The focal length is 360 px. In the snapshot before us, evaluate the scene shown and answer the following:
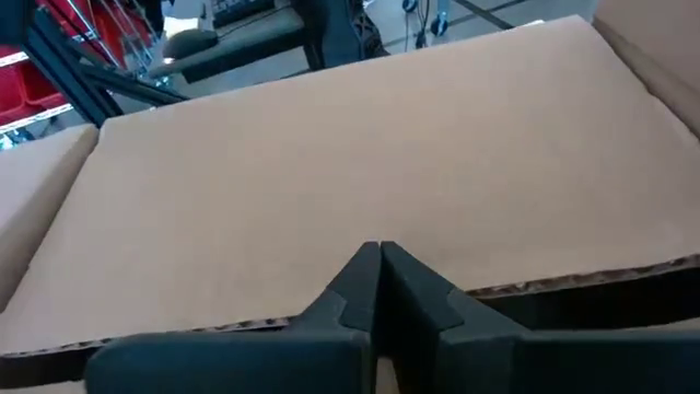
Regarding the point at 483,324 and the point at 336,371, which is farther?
the point at 483,324

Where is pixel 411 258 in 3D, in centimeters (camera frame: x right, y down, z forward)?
(1.6, 1.5, 9.0)

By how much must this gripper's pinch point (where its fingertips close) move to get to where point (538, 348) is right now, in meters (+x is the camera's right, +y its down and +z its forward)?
(0.008, -0.004, -0.075)

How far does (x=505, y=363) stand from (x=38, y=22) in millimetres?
534

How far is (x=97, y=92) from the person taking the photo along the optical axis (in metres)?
0.431

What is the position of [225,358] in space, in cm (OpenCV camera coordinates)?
(-1.2, 1.5, 3.4)

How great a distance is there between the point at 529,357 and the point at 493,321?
1.06 inches

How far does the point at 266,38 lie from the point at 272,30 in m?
0.025

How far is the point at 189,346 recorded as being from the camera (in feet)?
0.110

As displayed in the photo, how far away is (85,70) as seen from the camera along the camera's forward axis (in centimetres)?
41.5

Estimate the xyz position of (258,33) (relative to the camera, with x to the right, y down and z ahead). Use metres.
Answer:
(-0.199, -0.364, 0.777)

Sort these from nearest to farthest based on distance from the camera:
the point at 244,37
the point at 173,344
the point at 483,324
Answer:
the point at 173,344, the point at 483,324, the point at 244,37

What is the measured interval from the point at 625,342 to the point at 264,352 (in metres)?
0.036

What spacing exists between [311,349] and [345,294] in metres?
0.036

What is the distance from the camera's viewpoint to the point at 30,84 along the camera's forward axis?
7.156ft

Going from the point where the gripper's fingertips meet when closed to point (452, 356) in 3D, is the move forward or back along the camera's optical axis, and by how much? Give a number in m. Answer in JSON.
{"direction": "back", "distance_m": 0.056}

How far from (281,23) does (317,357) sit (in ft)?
2.870

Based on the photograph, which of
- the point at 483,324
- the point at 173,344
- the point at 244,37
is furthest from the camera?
the point at 244,37

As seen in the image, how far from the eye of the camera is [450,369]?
5.4 centimetres

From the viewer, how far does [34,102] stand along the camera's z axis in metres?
2.185

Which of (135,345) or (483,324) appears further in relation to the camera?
(483,324)

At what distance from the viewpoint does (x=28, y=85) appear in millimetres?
2182

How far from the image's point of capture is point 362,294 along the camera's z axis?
2.75 inches

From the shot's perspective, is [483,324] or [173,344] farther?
[483,324]

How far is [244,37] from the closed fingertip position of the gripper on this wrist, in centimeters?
80.1

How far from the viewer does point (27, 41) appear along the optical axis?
1.256 ft
